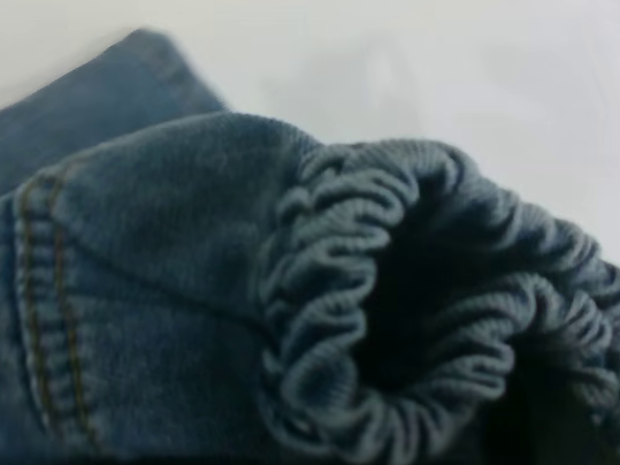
[INFO] the surface at (322, 62) depth: 34 cm
[INFO] depth of the surface at (419, 117): 38 cm
[INFO] distance to the surface at (586, 225) minus distance to the surface at (566, 410): 36 cm
[INFO] the surface at (277, 24) depth (from camera): 33 cm
